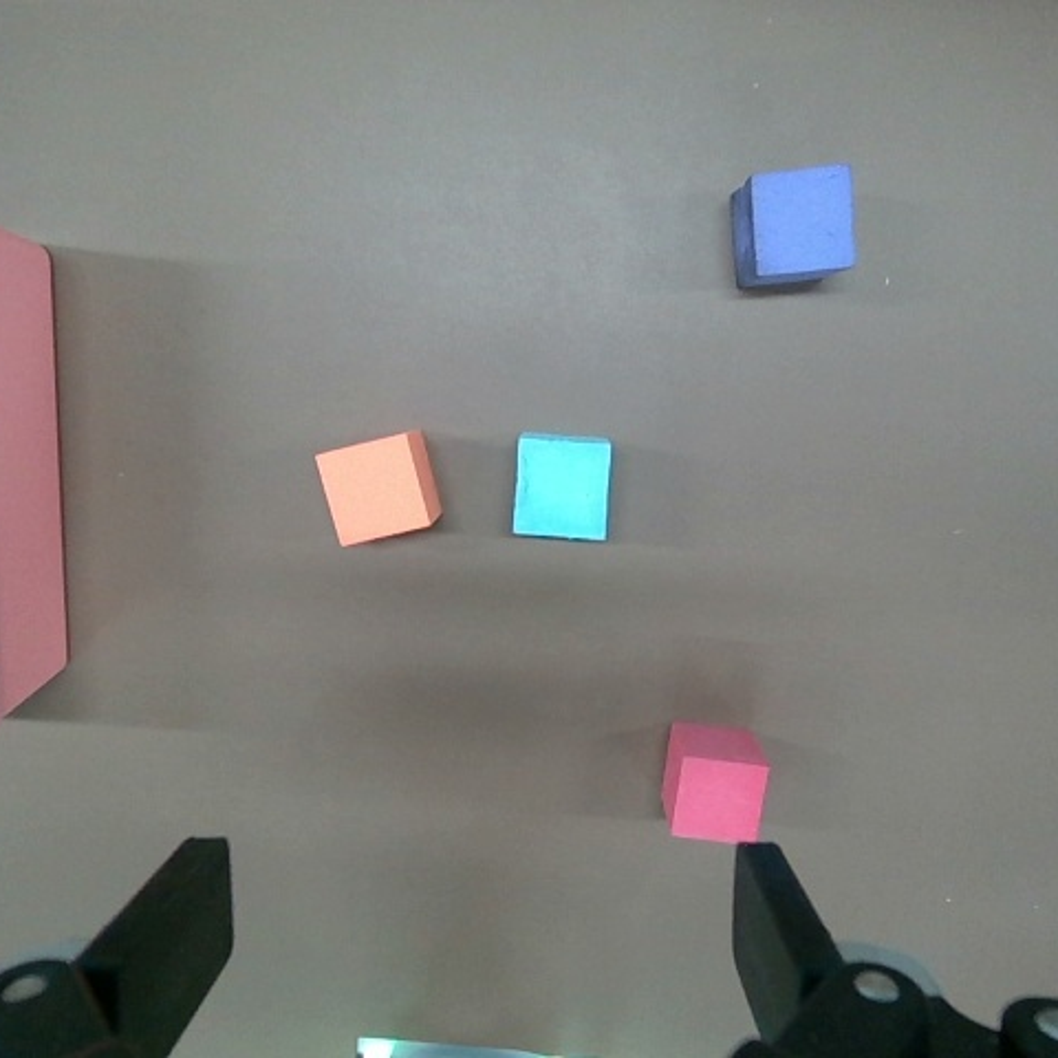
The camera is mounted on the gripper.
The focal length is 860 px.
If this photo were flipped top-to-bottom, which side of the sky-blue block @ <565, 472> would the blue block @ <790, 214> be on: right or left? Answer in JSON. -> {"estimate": "right"}
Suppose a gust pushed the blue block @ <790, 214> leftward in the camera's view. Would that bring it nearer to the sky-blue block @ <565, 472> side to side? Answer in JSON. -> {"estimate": "yes"}
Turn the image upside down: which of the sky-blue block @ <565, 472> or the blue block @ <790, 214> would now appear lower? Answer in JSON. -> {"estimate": "the blue block"}
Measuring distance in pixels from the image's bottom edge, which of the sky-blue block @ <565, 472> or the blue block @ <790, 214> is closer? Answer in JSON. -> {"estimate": "the sky-blue block"}
